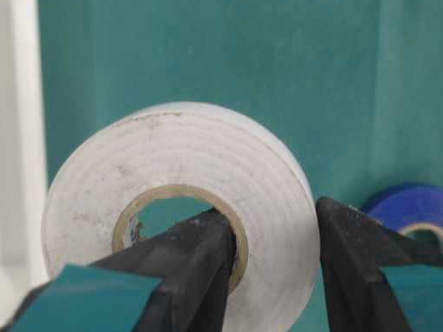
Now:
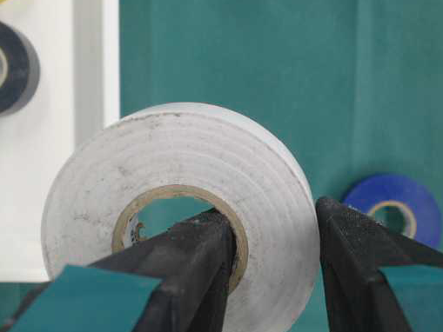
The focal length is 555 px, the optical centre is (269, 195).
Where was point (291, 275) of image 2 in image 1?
moved
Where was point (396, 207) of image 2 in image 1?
[431, 230]
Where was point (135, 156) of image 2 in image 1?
moved
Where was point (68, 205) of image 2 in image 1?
moved
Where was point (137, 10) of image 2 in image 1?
out of view
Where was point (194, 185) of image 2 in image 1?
moved
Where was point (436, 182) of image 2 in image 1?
out of view
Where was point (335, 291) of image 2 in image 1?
on the gripper
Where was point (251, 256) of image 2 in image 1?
moved
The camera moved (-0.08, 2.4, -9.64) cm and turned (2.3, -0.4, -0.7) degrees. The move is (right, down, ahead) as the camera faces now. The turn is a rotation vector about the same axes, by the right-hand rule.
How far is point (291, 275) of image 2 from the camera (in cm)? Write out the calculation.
Match in image 1: it moved, so can't triangulate
Depth ≈ 15.3 cm
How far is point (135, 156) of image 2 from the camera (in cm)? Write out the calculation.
Match in image 1: it moved, so can't triangulate
Depth ≈ 13.7 cm
